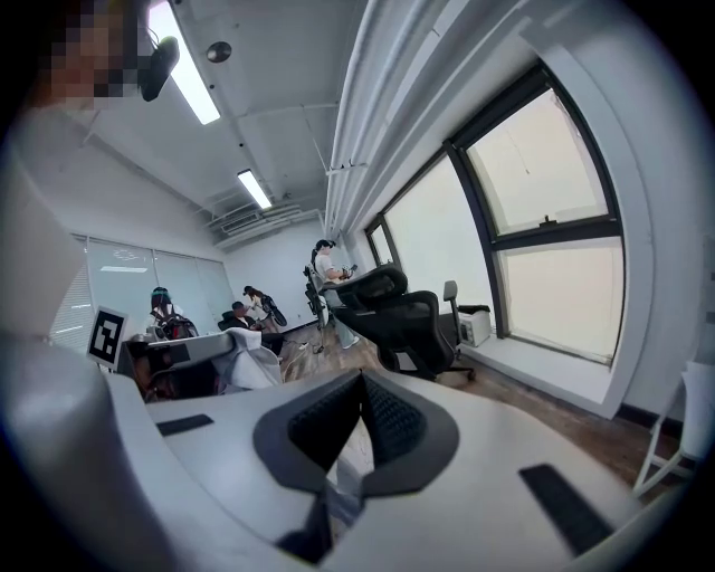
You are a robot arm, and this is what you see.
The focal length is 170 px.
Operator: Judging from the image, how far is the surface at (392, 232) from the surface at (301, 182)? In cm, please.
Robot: 238cm
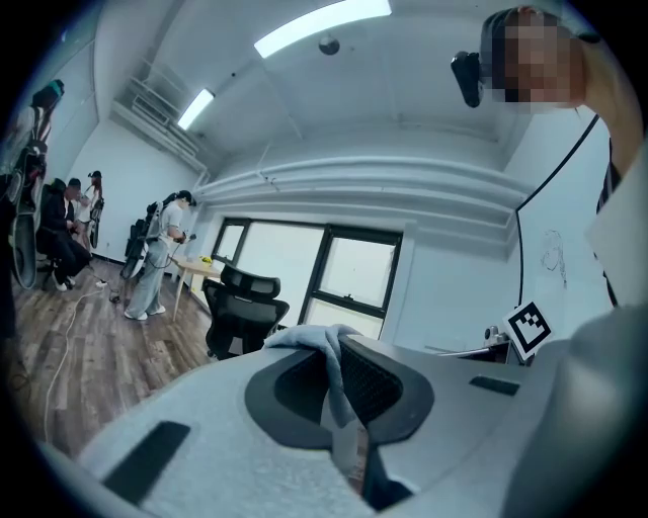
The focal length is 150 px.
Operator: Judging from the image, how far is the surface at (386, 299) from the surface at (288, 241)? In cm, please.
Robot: 154cm
